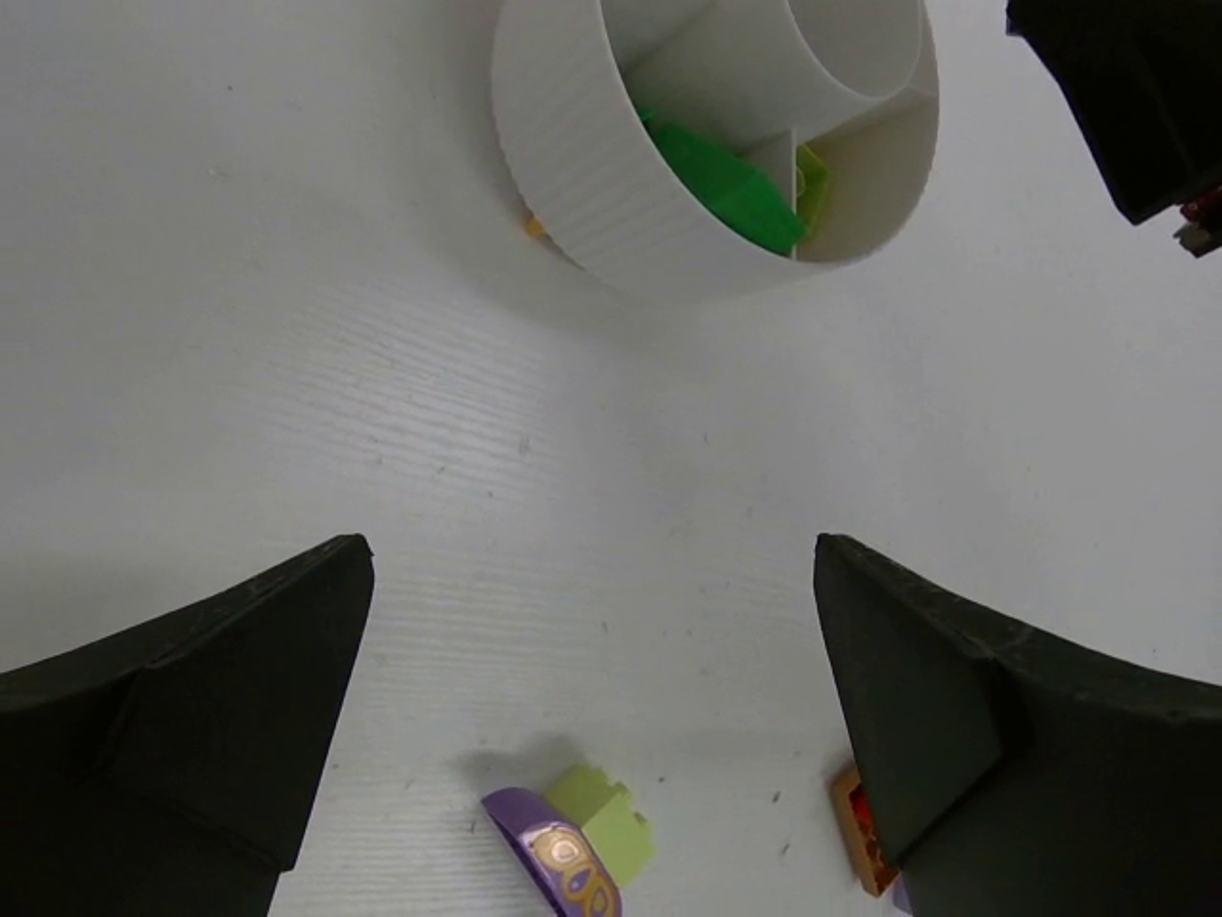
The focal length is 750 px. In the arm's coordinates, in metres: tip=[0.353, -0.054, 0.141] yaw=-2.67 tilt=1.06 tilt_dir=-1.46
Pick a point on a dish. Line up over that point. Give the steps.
Dish: at (573, 172)
Spot straight below the gripper: (400, 538)
Error right in the picture ≈ 0.036 m
Error up in the picture ≈ 0.114 m
Picture right, in the arm's axes = (cos(yaw), sin(yaw)) = (cos(-2.67), sin(-2.67)) = (-0.891, -0.454)
Picture up, in the arm's axes = (-sin(yaw), cos(yaw)) = (0.454, -0.891)
Move = error right * picture right + error up * picture up = 0.036 * (-0.891, -0.454) + 0.114 * (0.454, -0.891) = (0.020, -0.118) m
Target = tip + move = (0.353, -0.054) + (0.020, -0.118) = (0.373, -0.172) m
Length of the move = sqrt(0.020^2 + (-0.118)^2) = 0.120 m
Already lined up (within 0.02 m)? 0.120 >= 0.02, so no
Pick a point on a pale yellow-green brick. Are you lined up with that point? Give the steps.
Pale yellow-green brick: at (608, 818)
Spot straight below the gripper: (400, 538)
Error right in the picture ≈ 0.067 m
Error up in the picture ≈ -0.102 m
Picture right, in the arm's axes = (cos(yaw), sin(yaw)) = (cos(-2.67), sin(-2.67)) = (-0.891, -0.454)
Picture up, in the arm's axes = (-sin(yaw), cos(yaw)) = (0.454, -0.891)
Move = error right * picture right + error up * picture up = 0.067 * (-0.891, -0.454) + (-0.102) * (0.454, -0.891) = (-0.106, 0.060) m
Target = tip + move = (0.353, -0.054) + (-0.106, 0.060) = (0.247, 0.006) m
Length of the move = sqrt((-0.106)^2 + 0.060^2) = 0.122 m
Lined up (within 0.02 m)? 0.122 >= 0.02, so no
